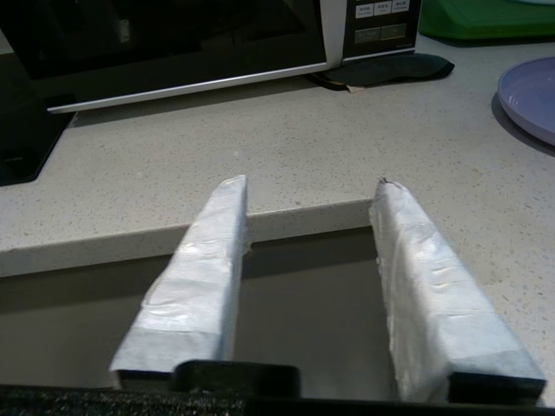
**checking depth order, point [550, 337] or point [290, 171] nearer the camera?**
point [550, 337]

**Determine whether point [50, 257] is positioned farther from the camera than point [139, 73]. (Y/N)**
N

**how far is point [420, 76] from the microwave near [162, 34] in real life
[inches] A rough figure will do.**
13 inches

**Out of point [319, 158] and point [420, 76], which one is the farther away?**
point [420, 76]

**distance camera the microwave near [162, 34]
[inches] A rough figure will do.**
17 inches

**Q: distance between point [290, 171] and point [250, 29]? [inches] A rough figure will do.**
7 inches

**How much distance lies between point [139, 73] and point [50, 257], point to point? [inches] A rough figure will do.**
9 inches

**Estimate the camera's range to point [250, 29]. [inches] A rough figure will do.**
17 inches

